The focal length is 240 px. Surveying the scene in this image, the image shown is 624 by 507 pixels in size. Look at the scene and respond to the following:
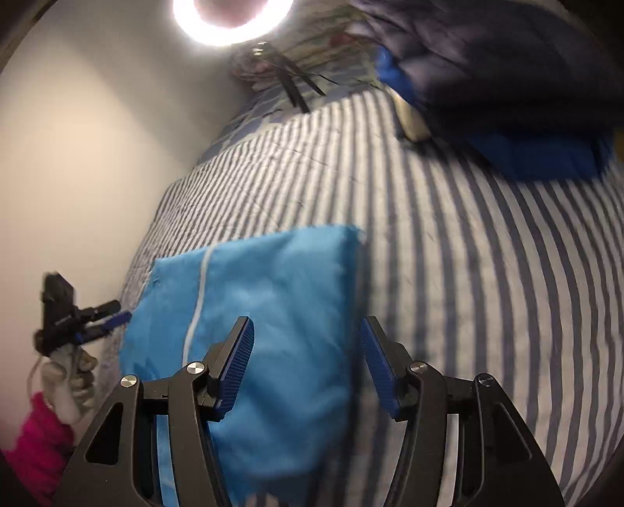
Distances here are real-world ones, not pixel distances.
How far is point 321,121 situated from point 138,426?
1.543 feet

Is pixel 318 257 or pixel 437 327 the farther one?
pixel 318 257

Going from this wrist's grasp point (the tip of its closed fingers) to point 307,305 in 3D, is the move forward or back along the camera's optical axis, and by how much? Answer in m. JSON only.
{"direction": "forward", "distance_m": 0.041}

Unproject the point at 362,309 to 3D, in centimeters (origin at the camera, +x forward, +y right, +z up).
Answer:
(18.6, 4.5, -4.1)

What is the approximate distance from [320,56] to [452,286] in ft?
3.435

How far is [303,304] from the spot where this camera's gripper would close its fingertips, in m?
0.043

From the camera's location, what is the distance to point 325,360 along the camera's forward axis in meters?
0.146

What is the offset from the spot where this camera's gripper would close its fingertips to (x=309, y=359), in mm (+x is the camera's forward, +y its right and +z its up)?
(21, 1, -31)

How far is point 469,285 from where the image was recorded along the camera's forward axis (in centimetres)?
15.0

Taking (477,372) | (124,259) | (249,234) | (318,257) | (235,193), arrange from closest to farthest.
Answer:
(477,372)
(318,257)
(249,234)
(235,193)
(124,259)

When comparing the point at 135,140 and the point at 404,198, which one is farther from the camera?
the point at 135,140

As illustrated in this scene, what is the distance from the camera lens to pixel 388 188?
23.7 cm

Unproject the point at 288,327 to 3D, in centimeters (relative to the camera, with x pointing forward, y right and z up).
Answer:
(16.8, -1.3, -5.0)

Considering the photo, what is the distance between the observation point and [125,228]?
1.626 ft

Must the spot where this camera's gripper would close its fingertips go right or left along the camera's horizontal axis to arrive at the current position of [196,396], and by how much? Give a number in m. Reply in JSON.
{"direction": "left", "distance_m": 0.037}

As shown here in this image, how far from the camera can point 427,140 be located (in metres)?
0.242

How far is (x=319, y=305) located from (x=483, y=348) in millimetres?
125

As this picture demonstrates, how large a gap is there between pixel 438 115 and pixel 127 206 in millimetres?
689

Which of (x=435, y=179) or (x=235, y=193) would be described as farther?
(x=235, y=193)

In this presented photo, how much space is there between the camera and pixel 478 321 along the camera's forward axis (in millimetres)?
134

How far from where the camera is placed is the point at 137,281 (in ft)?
1.436

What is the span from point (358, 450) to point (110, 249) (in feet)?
2.112

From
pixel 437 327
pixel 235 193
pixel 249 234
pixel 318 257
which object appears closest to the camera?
pixel 437 327

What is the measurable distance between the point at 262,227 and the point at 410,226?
0.182 m

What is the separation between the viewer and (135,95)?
469 mm

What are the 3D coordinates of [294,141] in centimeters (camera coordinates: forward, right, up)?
(39.6, -2.3, 21.2)

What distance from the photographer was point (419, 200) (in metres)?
0.210
